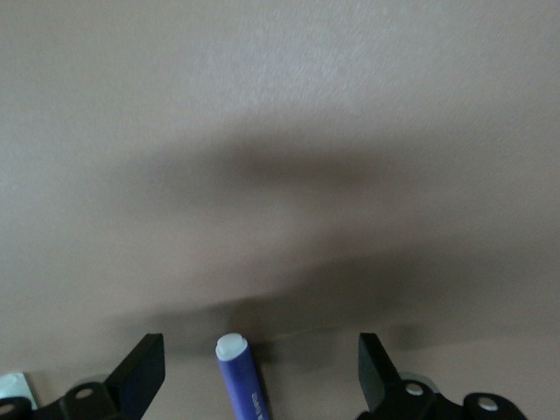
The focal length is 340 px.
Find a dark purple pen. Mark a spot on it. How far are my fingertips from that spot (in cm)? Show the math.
Where the fingertips would meet: at (261, 342), depth: about 16.4 cm
Dark purple pen: at (241, 377), depth: about 15.4 cm
Ahead = object depth - fingertip depth = 15.4 - 16.4 = -1.0 cm
Right of the fingertips: about -0.8 cm
Down from the fingertips: about 1.2 cm
Straight-line distance = sqrt(ahead^2 + right^2 + down^2) = sqrt((-1.0)^2 + (-0.8)^2 + 1.2^2) = 1.8 cm
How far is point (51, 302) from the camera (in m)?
0.163
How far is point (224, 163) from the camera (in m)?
0.138
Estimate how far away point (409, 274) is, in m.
0.146
